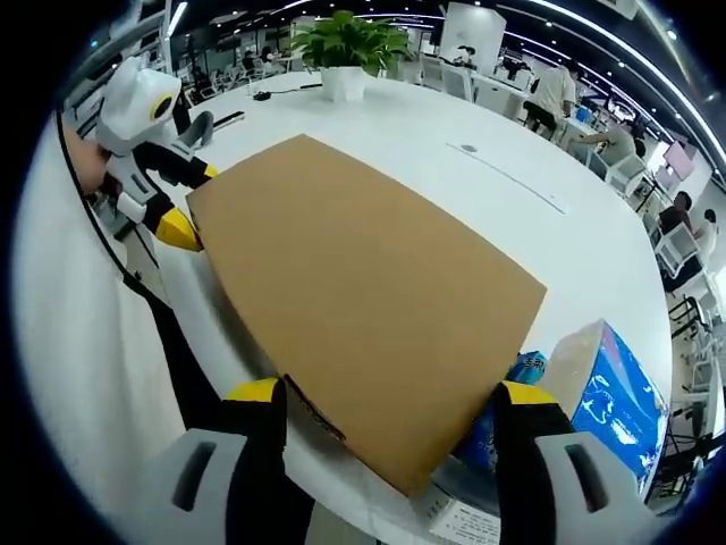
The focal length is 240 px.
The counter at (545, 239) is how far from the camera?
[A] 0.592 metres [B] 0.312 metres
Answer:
B
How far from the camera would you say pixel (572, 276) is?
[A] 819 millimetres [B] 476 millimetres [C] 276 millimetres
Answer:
C
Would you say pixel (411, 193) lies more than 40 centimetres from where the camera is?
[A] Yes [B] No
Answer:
B
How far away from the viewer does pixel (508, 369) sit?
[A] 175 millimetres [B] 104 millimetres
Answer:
B
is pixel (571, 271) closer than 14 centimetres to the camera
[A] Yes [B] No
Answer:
B
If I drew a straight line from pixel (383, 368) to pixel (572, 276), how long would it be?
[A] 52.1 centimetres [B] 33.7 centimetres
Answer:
B
